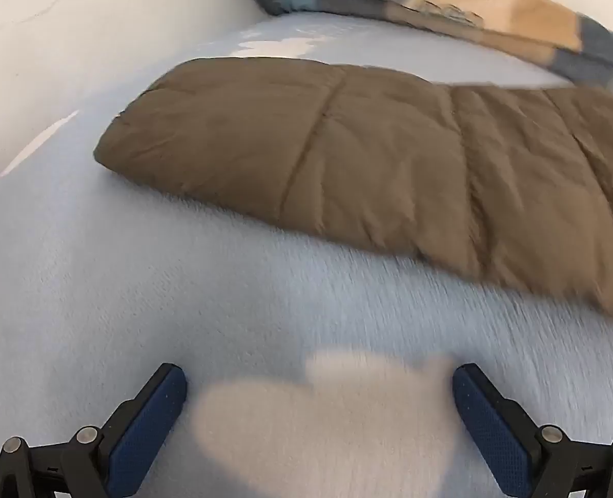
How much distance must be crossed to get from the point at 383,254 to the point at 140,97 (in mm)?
186

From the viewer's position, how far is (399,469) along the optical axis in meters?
0.07

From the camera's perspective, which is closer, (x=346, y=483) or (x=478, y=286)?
(x=346, y=483)

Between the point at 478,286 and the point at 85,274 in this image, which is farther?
the point at 85,274

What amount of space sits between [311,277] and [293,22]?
1.818 ft

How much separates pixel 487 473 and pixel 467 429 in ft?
0.05

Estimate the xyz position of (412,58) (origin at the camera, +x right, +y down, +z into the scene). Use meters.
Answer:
(0.111, -0.209, 0.283)

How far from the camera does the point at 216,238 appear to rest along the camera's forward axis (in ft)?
0.41

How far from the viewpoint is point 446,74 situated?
0.816ft

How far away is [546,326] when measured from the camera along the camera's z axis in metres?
0.09

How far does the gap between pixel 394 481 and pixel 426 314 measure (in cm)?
5.3

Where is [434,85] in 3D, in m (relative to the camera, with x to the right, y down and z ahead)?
(0.071, -0.094, 0.151)

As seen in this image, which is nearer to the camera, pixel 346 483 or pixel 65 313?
pixel 346 483

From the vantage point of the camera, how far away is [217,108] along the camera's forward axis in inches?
5.84

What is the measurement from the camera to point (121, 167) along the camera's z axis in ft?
0.51

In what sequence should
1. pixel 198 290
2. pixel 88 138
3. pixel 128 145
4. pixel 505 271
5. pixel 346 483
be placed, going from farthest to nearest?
1. pixel 88 138
2. pixel 128 145
3. pixel 198 290
4. pixel 505 271
5. pixel 346 483

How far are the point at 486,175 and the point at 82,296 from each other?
170 mm

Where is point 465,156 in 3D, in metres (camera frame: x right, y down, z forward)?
(0.061, -0.038, 0.109)

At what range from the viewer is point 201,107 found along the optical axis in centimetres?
15.1

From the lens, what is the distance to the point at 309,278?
108mm

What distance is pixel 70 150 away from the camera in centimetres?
21.6

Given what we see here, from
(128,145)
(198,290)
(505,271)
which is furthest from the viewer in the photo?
(128,145)

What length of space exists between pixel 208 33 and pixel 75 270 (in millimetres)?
533
